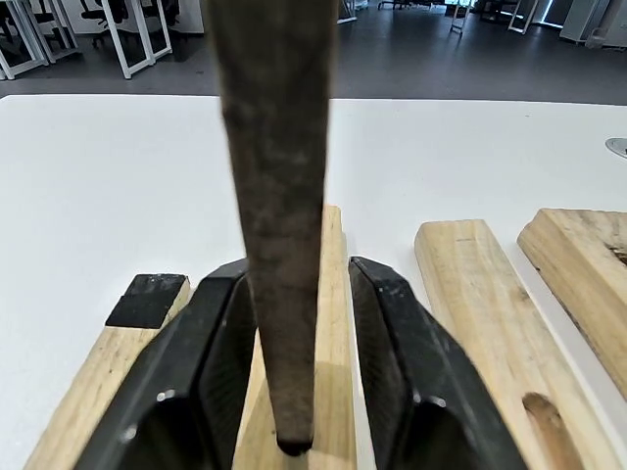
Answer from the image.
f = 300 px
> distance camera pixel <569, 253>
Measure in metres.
~0.141m
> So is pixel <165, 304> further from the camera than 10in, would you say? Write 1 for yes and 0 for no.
0
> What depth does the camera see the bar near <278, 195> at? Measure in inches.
~1.5in
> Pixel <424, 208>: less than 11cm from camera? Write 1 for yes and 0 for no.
0
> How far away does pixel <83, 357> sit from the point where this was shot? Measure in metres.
~0.124m
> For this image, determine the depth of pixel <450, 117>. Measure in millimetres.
~322mm
